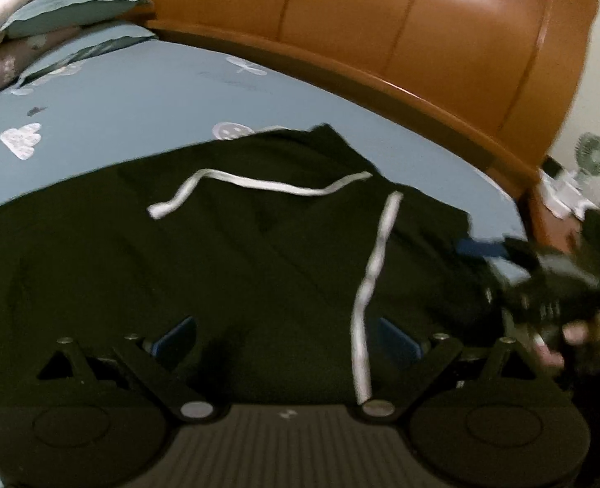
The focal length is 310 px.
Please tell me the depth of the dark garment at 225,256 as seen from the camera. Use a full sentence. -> Along the camera's viewing axis, the dark garment at 225,256 is 26.1 cm out.
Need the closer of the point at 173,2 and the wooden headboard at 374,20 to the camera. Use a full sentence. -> Out of the point at 173,2 and the wooden headboard at 374,20, closest to the camera is the wooden headboard at 374,20.
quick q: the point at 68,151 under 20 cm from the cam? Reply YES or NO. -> NO
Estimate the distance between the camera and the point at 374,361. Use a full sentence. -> Along the camera's viewing axis, the point at 374,361 is 22.9 cm out.
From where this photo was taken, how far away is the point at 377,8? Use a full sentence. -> In camera coordinates, the point at 377,8 has a depth of 46.8 cm.
